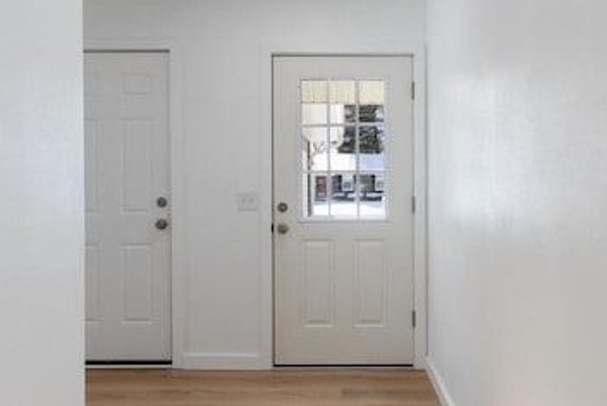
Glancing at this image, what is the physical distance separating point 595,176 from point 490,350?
3.82 ft

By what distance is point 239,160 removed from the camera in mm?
4229

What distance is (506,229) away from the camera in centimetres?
209

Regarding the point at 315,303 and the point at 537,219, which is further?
the point at 315,303

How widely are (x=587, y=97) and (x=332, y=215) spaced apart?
293cm

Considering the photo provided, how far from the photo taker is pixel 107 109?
4.32m

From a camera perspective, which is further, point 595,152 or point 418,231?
point 418,231

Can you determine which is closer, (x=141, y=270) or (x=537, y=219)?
(x=537, y=219)

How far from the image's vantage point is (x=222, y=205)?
424cm

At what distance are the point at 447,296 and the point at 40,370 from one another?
6.62 feet

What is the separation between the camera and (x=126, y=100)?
14.1 ft

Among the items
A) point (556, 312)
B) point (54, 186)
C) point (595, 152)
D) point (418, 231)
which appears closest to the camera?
point (595, 152)

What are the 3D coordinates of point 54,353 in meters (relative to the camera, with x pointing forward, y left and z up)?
(2.05, 0.73, -0.44)

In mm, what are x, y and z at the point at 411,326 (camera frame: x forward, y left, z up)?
(4202, -685, -772)

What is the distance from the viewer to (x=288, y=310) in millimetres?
4275

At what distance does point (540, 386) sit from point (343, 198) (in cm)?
259

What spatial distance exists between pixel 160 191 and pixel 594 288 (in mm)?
3337

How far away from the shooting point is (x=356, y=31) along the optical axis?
4.17 meters

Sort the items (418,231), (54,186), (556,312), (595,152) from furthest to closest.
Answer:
(418,231)
(54,186)
(556,312)
(595,152)

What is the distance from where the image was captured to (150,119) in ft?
14.1

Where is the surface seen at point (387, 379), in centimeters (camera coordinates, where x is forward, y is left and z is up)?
(397, -50, -104)

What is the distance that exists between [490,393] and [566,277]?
0.97 meters

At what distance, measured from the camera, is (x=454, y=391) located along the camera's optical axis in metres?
3.13
